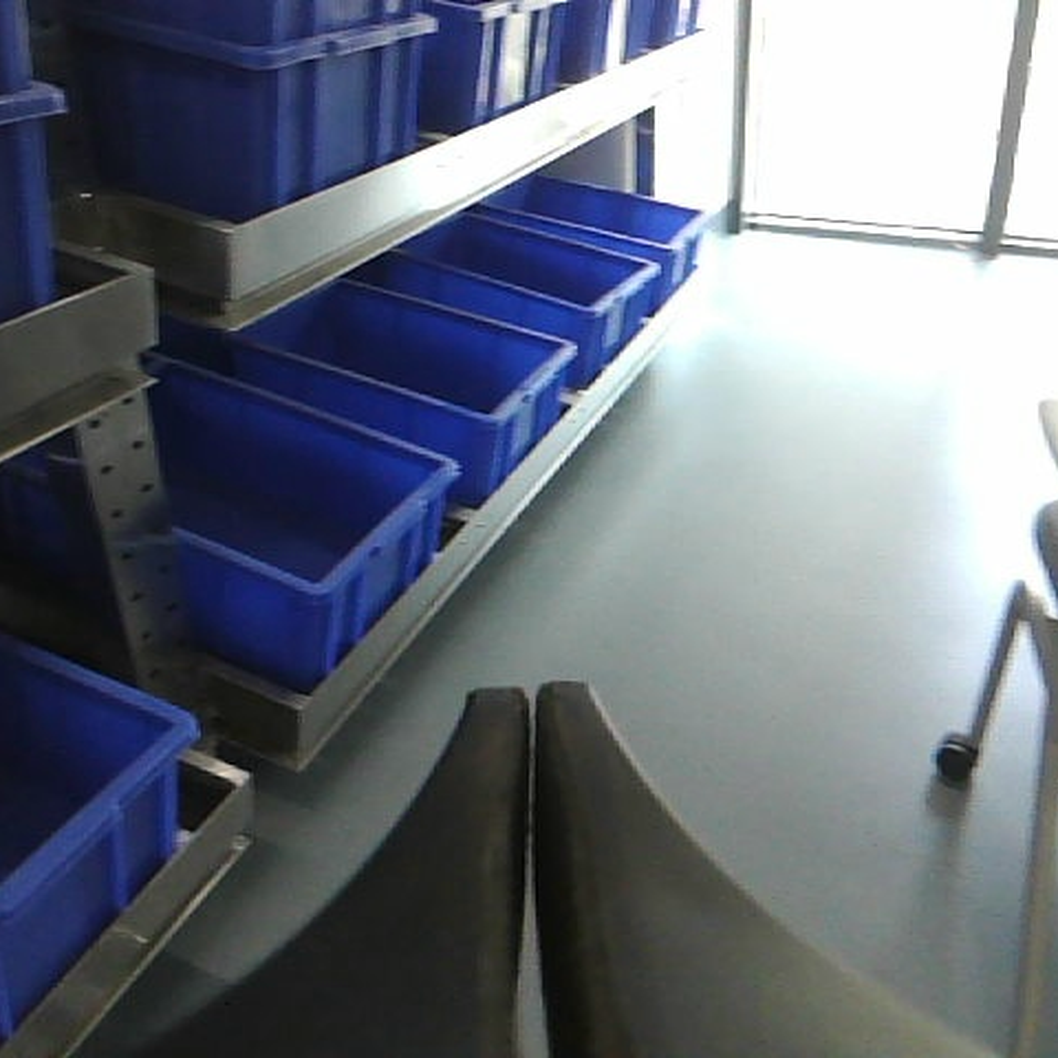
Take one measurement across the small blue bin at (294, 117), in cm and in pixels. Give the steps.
True span ≈ 36.3 cm
Edges: (86, 112), (415, 121)
Span in the image = √((415 - 86)² + (121 - 112)²) = 329 px
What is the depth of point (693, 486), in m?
2.203
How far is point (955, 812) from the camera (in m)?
1.398
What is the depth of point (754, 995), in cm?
6.3
